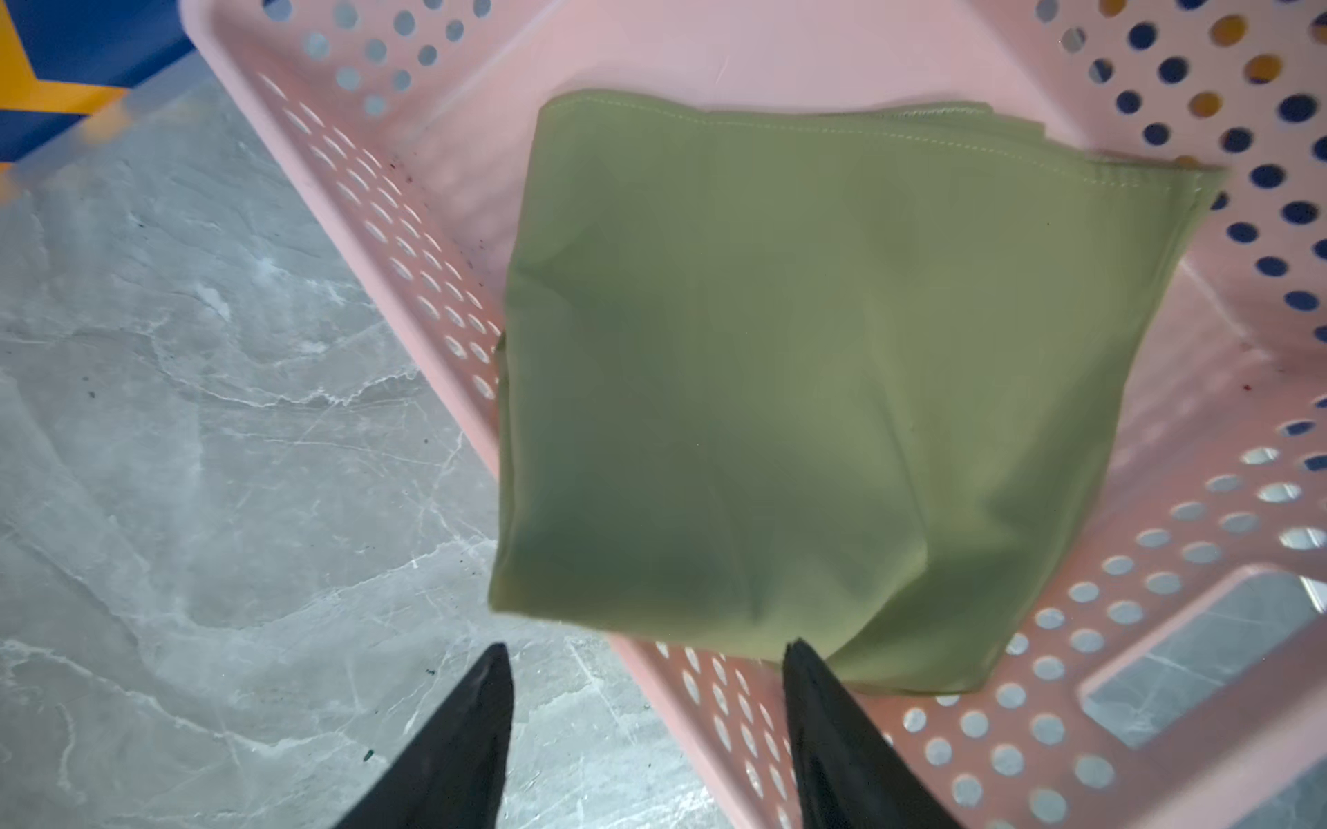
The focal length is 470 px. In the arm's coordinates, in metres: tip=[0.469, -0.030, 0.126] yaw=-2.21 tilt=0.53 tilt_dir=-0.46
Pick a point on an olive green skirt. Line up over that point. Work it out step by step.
Olive green skirt: at (826, 360)
Spot straight below the gripper: (663, 612)
Gap right in the image ~ 0.059 m
Gap up in the image ~ 0.072 m
Image right, in the arm's axes = (cos(yaw), sin(yaw)) = (cos(-2.21), sin(-2.21)) = (-0.597, -0.803)
Image up, in the arm's axes = (-sin(yaw), cos(yaw)) = (0.803, -0.597)
Move = gap right * image right + gap up * image up = 0.059 * (-0.597, -0.803) + 0.072 * (0.803, -0.597) = (0.023, -0.090) m
New position = tip + move = (0.469, -0.030) + (0.023, -0.090) = (0.492, -0.120) m
Length of the move = sqrt(0.023**2 + (-0.090)**2) = 0.093 m
Lined up already (within 0.02 m)? 0.093 >= 0.02, so no
